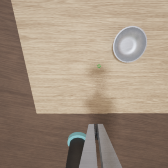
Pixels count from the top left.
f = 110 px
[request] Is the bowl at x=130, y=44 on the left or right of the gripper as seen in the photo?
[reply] right
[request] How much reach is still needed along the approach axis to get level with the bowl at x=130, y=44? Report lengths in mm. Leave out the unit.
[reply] 234
